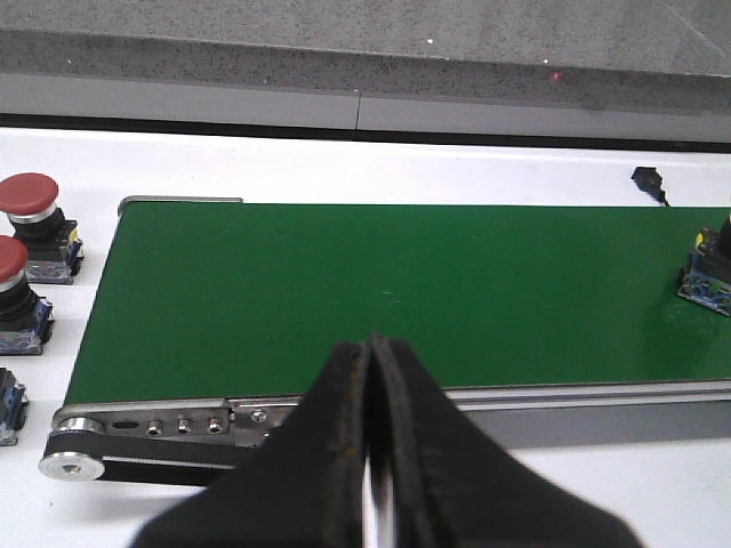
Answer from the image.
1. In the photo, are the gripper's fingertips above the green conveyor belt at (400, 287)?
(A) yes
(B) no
B
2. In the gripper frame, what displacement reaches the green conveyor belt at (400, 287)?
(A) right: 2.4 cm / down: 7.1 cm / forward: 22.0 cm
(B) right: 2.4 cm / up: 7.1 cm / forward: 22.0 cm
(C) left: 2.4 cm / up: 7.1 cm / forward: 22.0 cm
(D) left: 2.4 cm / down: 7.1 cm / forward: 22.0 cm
A
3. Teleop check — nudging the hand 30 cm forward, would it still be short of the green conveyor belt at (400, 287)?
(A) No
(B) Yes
A
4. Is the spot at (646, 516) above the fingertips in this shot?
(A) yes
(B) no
B
